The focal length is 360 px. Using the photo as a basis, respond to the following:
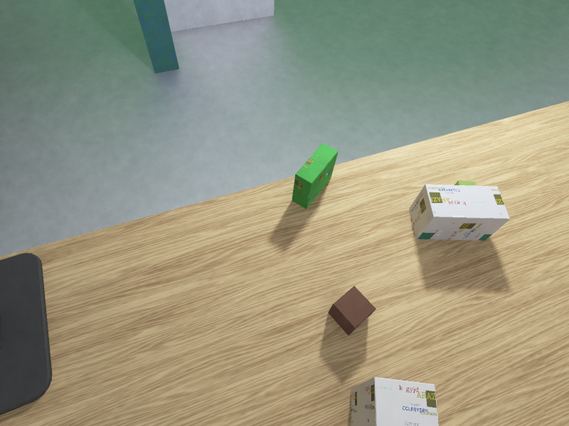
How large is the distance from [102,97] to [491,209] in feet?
6.93

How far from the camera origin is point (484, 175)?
0.70 meters

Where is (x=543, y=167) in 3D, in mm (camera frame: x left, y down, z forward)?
(-518, -91, 716)

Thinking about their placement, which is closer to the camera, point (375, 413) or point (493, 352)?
point (375, 413)

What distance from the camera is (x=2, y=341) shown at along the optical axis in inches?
19.01

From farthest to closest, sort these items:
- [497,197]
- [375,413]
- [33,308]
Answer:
[497,197] > [33,308] > [375,413]

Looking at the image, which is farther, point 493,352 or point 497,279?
point 497,279

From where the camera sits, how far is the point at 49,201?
166.4 cm

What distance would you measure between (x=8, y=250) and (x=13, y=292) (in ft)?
4.21

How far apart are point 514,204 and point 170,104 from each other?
6.079ft

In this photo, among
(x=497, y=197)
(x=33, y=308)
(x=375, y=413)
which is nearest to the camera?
(x=375, y=413)

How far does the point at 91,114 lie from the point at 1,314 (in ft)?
5.73

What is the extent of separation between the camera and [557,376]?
1.671ft

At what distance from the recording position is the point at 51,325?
50.7 cm

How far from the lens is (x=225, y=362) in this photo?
49.4 centimetres

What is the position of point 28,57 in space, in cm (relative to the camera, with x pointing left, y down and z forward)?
(156.6, -95.3, 218.3)

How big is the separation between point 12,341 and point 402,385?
504 millimetres

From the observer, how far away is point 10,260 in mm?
543

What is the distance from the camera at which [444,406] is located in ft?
1.58

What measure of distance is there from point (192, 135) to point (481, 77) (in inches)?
74.26

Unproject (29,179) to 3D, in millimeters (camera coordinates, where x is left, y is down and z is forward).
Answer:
(1227, -159, 1719)

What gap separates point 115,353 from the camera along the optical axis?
49.3 centimetres
